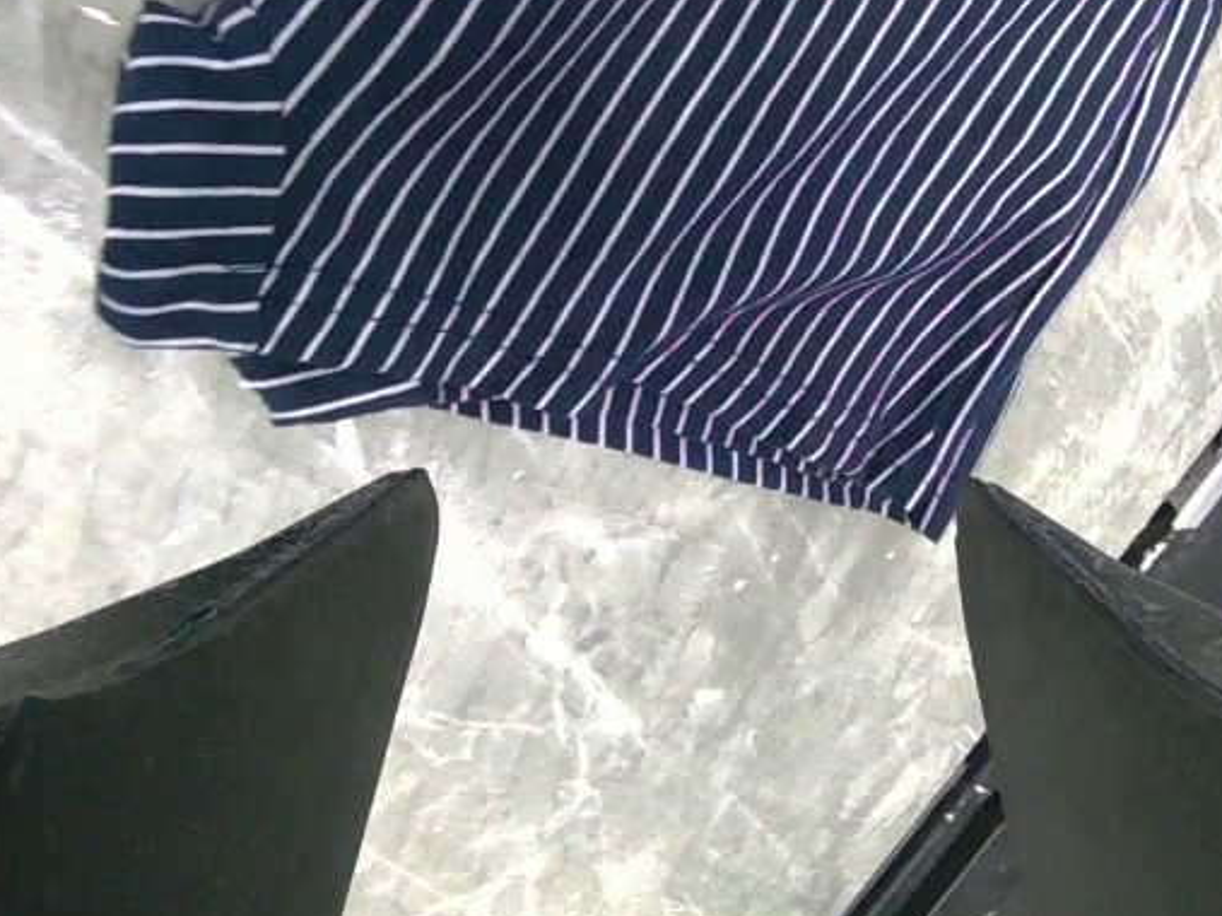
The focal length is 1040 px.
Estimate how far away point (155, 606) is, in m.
0.093
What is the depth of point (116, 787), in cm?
7.4
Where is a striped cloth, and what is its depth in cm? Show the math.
Position in the image: (642, 155)
Edges: (112, 163), (1150, 163)
Apparent span = 1150 − 112 = 1038 px
Actual span ≈ 21.6 cm
Distance from the camera = focal length × actual span ÷ apparent span = 1040 × 21.6 ÷ 1038 = 21.6 cm
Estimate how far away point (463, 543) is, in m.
0.227
